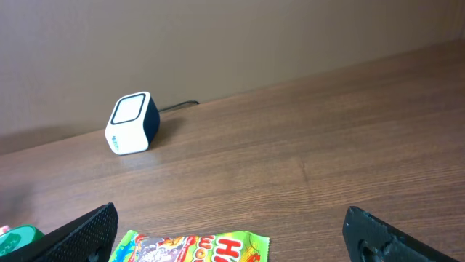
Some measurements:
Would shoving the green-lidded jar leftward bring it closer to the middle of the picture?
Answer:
No
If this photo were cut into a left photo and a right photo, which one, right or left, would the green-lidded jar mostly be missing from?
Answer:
Right
